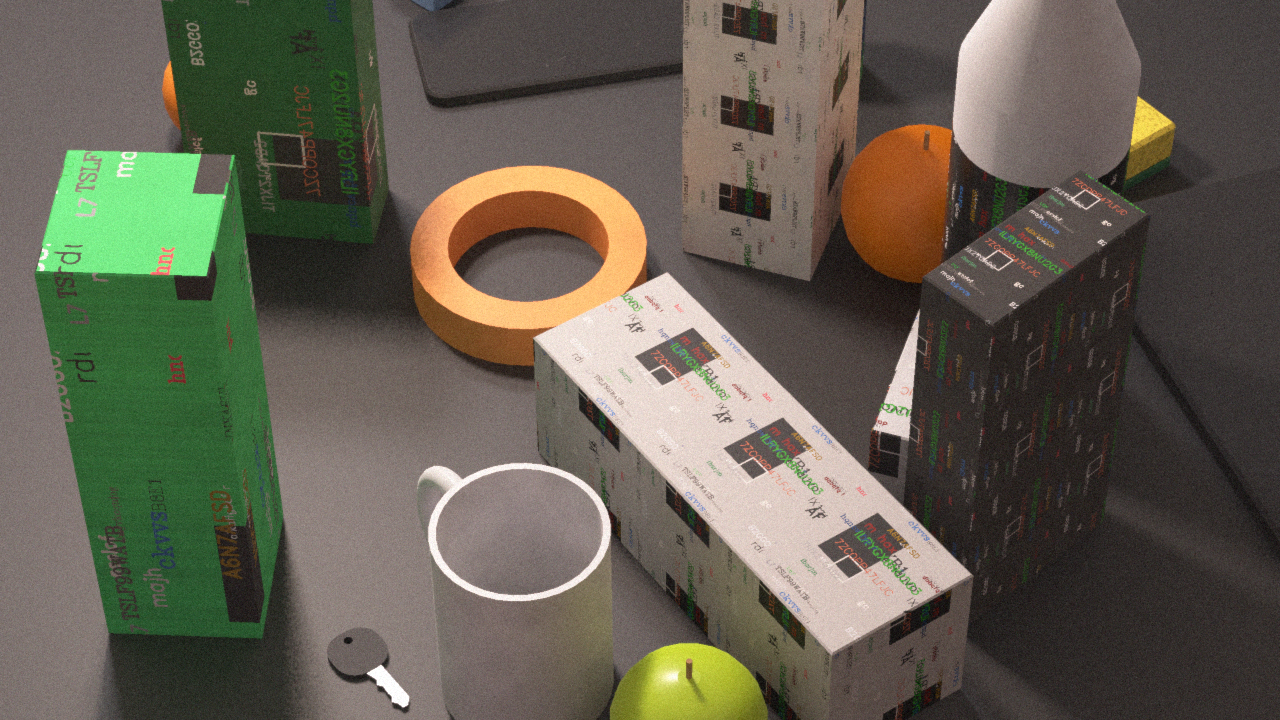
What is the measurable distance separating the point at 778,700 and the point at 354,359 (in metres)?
0.282

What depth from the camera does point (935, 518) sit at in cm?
126.9

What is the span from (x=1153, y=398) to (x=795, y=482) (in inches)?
8.64

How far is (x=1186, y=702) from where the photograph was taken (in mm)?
1274

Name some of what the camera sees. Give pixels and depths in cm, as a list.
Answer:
- box [163, 389]: 119.2 cm
- mug [519, 554]: 127.8 cm

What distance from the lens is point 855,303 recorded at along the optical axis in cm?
144.0

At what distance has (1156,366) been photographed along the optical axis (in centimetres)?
140.6

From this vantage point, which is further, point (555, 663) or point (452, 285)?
point (452, 285)

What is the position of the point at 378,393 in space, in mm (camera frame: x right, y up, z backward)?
(-120, -15, -1401)

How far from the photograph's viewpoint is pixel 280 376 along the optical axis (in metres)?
1.409

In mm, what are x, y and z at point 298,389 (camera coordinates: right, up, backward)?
(-157, -14, -1403)

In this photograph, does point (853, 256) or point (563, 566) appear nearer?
point (563, 566)

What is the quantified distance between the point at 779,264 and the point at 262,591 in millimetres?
309

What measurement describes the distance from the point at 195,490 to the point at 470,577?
0.402 feet

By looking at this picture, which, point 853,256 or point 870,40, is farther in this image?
point 870,40

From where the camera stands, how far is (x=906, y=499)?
1.279 m

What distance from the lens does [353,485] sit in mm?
1362

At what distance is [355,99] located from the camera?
140.4cm
